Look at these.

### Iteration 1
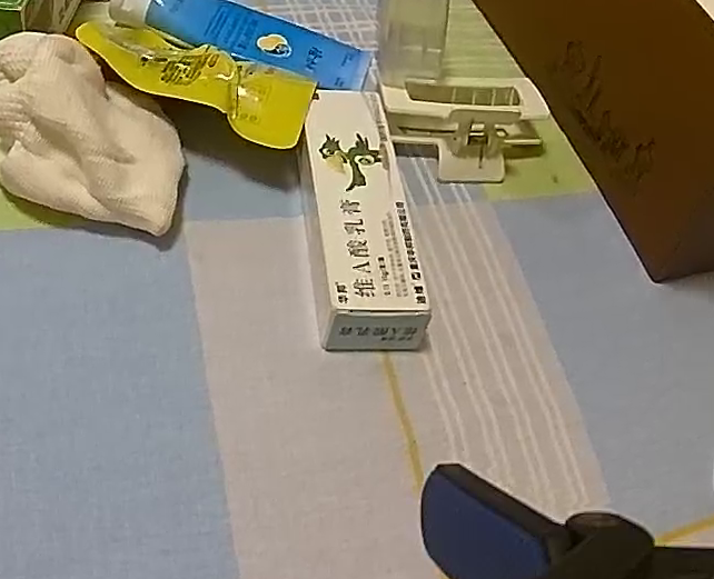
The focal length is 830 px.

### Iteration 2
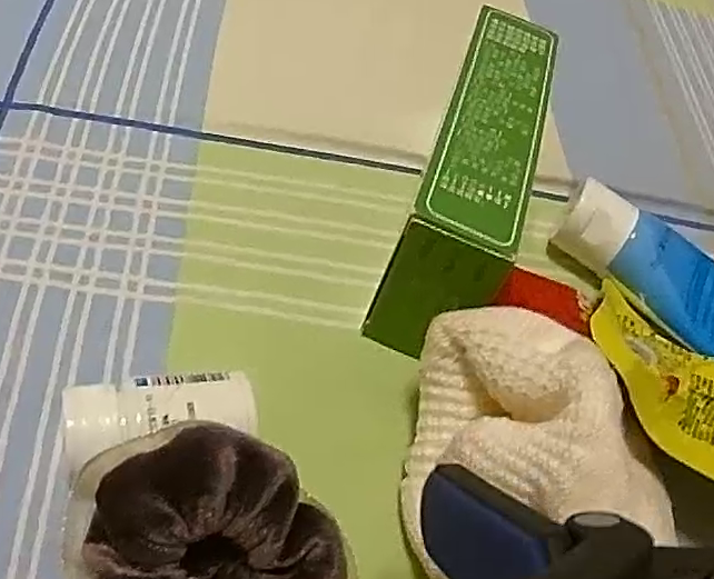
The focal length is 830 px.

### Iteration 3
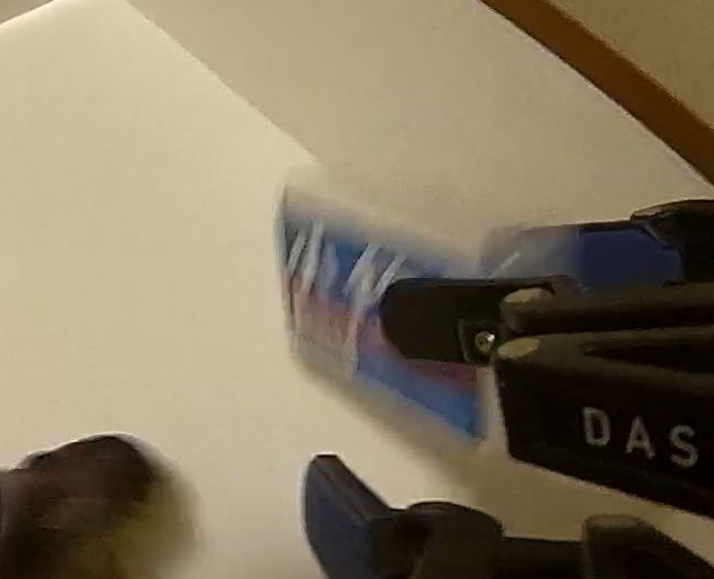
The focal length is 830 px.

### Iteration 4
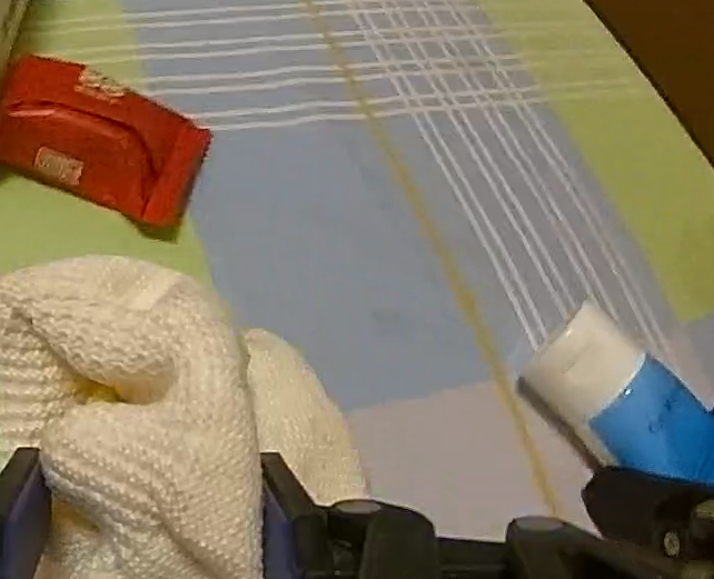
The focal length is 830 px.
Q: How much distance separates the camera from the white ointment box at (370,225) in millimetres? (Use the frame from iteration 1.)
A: 321
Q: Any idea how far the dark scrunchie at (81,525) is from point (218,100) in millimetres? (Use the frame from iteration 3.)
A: 183
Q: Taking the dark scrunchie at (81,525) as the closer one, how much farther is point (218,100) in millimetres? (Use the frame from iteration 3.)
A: 109
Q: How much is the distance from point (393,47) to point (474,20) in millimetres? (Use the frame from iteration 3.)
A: 36
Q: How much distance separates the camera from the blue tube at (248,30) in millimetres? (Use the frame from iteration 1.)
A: 412
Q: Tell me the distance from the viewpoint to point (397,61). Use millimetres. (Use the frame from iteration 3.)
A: 266
